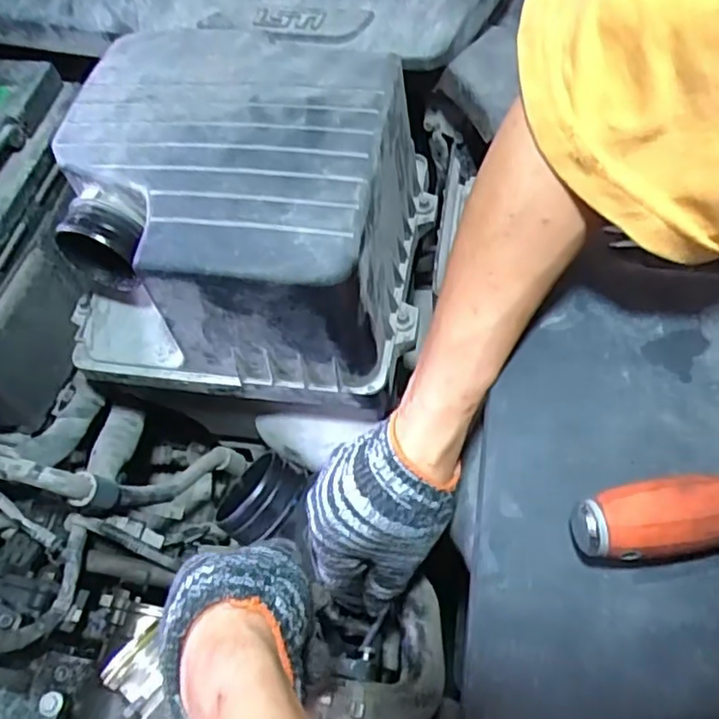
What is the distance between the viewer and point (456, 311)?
34.9 cm

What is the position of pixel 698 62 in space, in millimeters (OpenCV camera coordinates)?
(133, -117, 252)

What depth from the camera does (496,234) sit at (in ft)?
1.066

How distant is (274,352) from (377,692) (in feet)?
0.723

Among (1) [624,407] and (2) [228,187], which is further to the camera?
(2) [228,187]

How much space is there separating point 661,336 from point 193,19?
42.3 cm

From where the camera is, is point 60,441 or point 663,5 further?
point 60,441

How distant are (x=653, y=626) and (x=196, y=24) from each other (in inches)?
20.20

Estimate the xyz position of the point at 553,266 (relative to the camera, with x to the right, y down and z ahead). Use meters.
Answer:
(0.100, -0.048, 0.331)

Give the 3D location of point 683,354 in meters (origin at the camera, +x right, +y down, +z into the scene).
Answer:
(0.183, -0.003, 0.364)

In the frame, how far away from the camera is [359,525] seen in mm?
376

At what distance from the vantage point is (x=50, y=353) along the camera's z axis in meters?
0.533

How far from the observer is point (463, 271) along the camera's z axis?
34.1 centimetres

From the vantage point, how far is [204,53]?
473 mm

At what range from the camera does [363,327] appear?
424 millimetres

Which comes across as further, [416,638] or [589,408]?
[416,638]

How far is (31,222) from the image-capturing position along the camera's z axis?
0.517 metres

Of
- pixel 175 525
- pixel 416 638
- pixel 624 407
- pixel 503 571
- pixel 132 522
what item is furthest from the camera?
pixel 175 525

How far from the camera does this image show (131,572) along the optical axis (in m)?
0.477

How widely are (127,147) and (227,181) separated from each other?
80 millimetres

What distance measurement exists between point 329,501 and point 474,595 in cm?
11.2

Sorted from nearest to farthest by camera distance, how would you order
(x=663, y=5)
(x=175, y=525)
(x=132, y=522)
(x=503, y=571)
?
(x=663, y=5) → (x=503, y=571) → (x=132, y=522) → (x=175, y=525)

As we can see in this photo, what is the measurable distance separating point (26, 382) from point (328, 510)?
0.972ft
